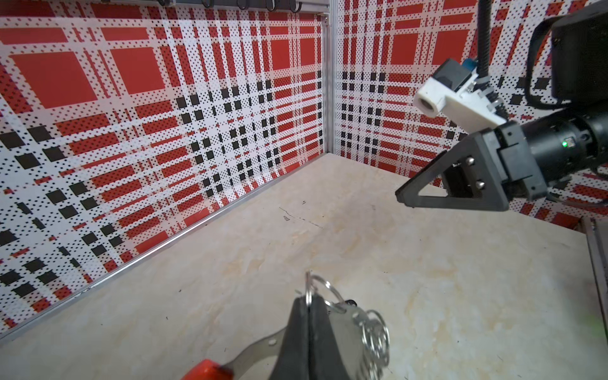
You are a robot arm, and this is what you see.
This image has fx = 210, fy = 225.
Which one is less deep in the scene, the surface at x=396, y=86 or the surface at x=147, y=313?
The surface at x=147, y=313.
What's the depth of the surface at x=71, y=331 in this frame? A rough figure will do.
36 cm.
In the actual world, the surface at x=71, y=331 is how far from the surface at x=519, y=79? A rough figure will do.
99 cm.
